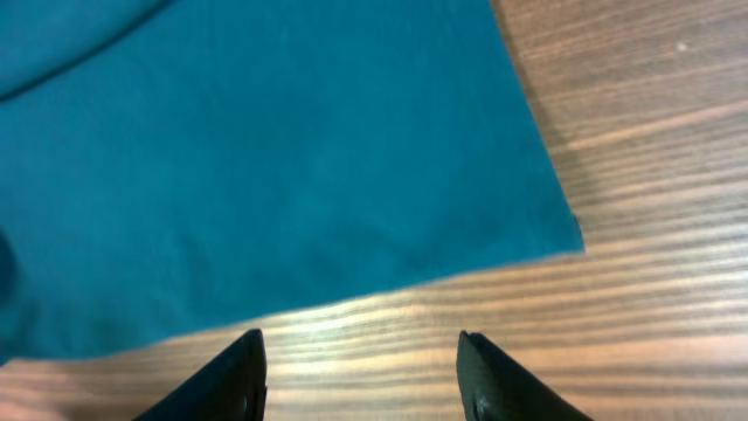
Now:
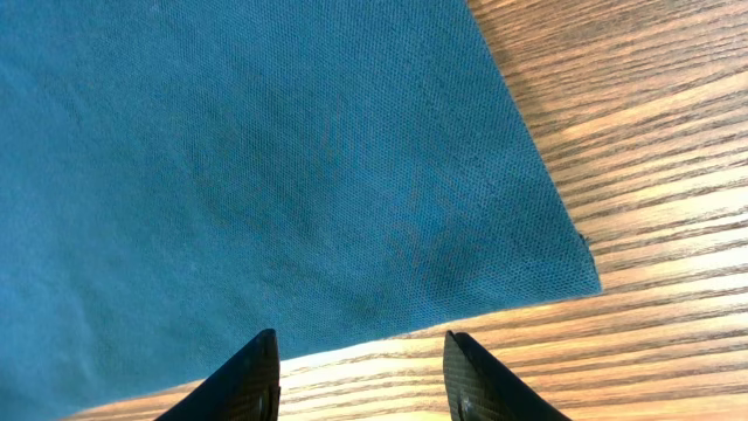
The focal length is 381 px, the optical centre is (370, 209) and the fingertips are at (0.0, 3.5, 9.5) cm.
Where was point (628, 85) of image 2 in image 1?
[610, 117]
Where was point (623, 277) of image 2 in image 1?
[602, 249]
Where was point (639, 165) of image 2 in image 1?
[617, 171]
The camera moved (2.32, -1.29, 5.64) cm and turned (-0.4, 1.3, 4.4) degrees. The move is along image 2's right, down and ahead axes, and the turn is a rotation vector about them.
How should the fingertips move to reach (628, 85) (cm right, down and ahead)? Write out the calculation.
In image 1: (610, 117)
Lens distortion: small
Without the rotation = (610, 117) rotated by (0.4, -1.3, -4.4) degrees = (591, 98)
Parallax in x = 591 - 628 = -37 px
Pixels from centre = 591 - 370 = 221 px
Depth = (focal length × move right - pixels from centre × move ahead) / parallax = (381 × 2.32 - 221 × 5.64) / (-37) = (883.92 - 1246.44) / (-37) = -362.52 / (-37) = 9.8 cm
Right of the camera = (x - centre x) × depth / focal length = (628 - 370) × 9.8 / 381 = 6.6 cm
Down from the camera = (y - centre y) × depth / focal length = (85 - 209) × 9.8 / 381 = -3.2 cm
Offset = (right, down, depth) - fingertips = (6.6, -3.2, 9.8) - (0.0, 3.5, 9.5) = (6.6, -6.7, 0.3) cm
Would the fingertips close on that exact spot? no
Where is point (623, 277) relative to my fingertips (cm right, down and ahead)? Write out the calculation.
In image 1: (602, 249)
Lens distortion: small
Without the rotation = (602, 249) rotated by (0.4, -1.3, -4.4) degrees = (592, 228)
Parallax in y = 228 - 277 = -49 px
Pixels from centre = 228 - 209 = 19 px
Depth = (focal length × move down - pixels from centre × move ahead) / parallax = (381 × (-1.29) - 19 × 5.64) / (-49) = (-491.49 - 107.16) / (-49) = -598.65 / (-49) = 12.2 cm
Right of the camera = (x - centre x) × depth / focal length = (623 - 370) × 12.2 / 381 = 8.1 cm
Down from the camera = (y - centre y) × depth / focal length = (277 - 209) × 12.2 / 381 = 2.2 cm
Offset = (right, down, depth) - fingertips = (8.1, 2.2, 12.2) - (0.0, 3.5, 9.5) = (8.1, -1.3, 2.7) cm
Would the fingertips close on that exact spot? no
